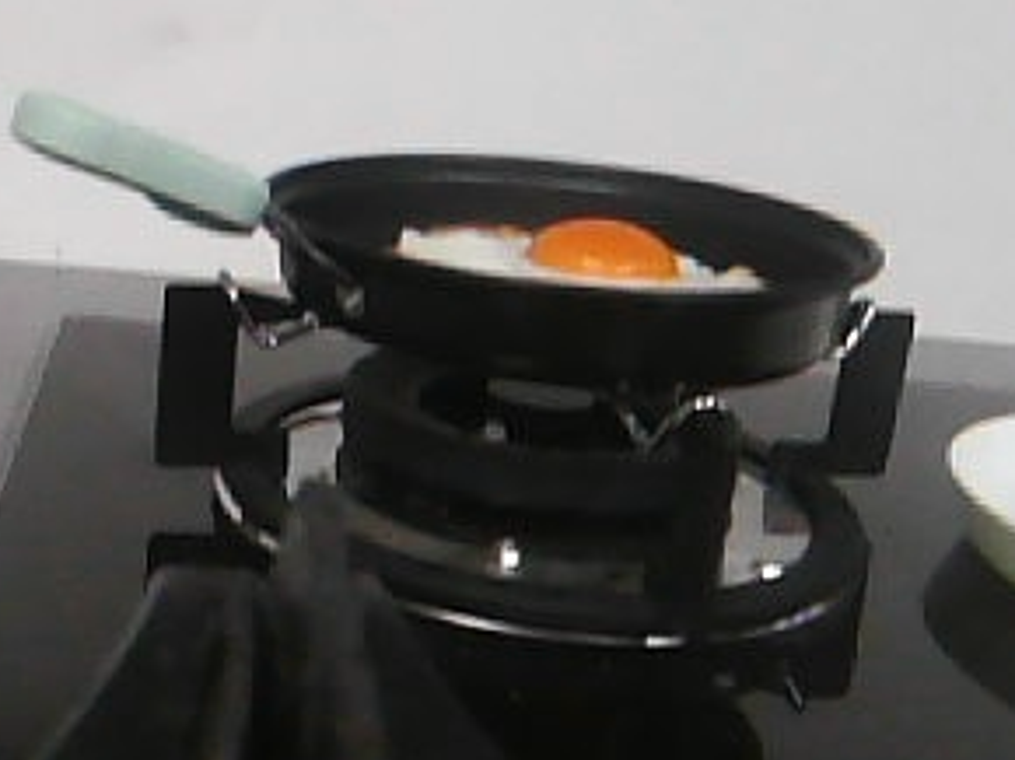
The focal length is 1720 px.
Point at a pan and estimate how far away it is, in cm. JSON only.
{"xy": [477, 187], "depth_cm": 53.5}
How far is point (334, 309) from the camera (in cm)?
42.5
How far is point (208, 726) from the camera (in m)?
0.094
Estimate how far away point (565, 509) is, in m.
0.429
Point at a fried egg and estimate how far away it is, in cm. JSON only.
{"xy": [572, 253], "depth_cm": 46.9}
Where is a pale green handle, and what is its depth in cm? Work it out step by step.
Pixel: (190, 183)
Opposite edges: (14, 110), (264, 212)
Apparent span = √((264 - 14)² + (212 - 110)²) = 270 px
Actual span ≈ 6.4 cm
Distance from the camera = focal length · actual span / apparent span = 1720 · 6.4 / 270 = 40.8 cm
